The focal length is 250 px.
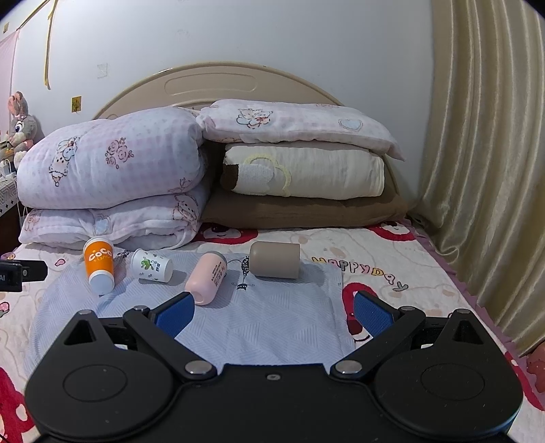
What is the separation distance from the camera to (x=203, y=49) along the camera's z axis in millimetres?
885

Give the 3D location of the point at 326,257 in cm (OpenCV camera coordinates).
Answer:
(14.3, 5.5, 66.5)

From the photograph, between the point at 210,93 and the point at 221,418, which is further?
the point at 210,93

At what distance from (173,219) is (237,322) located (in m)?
0.325

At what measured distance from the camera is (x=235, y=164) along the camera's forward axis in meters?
0.664

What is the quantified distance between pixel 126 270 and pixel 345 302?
20.43 inches

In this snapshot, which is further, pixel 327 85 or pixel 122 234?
pixel 327 85

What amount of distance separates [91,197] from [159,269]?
1.015ft

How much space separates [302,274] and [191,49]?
1.074 m

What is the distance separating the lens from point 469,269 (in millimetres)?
791

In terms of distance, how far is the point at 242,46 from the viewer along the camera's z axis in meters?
0.894

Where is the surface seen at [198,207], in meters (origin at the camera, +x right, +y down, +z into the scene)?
(-0.216, -0.086, 0.722)

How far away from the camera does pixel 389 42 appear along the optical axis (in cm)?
88.7

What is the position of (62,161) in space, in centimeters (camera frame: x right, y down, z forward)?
(-57.4, -20.6, 49.5)

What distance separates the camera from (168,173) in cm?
57.2

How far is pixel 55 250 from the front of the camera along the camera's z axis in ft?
1.931

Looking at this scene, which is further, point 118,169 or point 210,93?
point 210,93

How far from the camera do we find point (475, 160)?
0.758 m

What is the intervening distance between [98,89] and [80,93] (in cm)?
13.3

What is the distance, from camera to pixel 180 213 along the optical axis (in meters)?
0.626

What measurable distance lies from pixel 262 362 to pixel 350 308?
236 millimetres

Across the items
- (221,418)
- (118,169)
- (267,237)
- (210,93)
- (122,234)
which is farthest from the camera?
(210,93)

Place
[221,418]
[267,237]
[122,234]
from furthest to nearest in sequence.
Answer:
[267,237], [122,234], [221,418]
